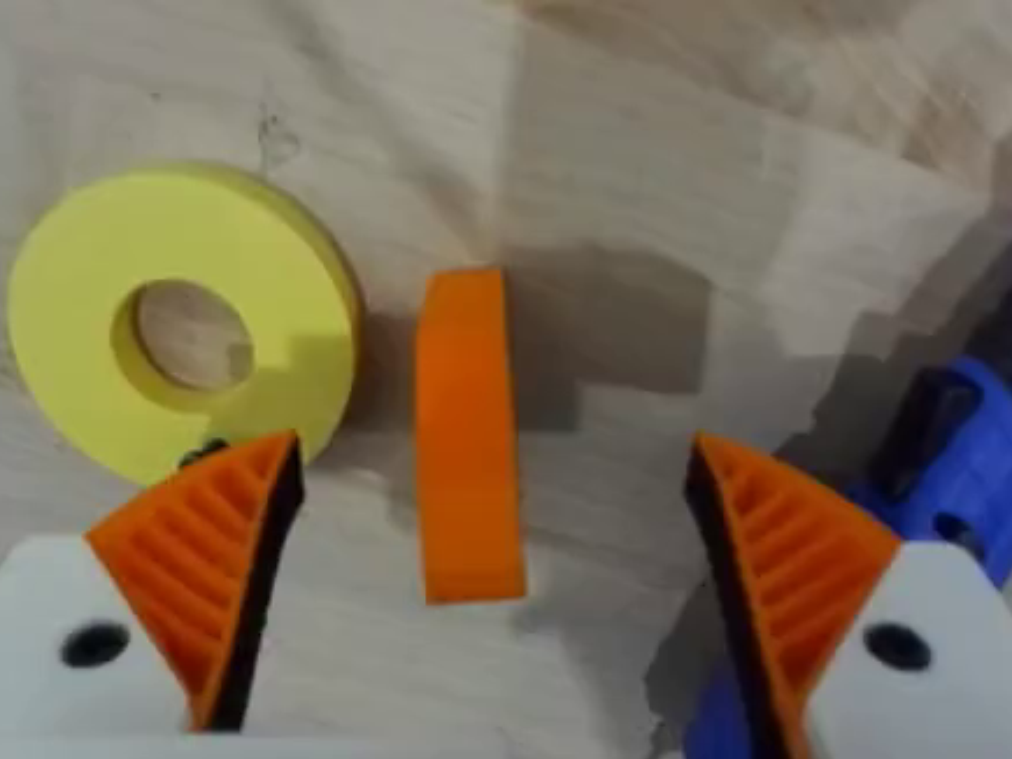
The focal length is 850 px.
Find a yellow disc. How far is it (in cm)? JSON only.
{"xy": [180, 222], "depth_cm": 20.7}
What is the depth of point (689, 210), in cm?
22.0
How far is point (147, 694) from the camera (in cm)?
13.6
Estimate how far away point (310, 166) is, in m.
0.21
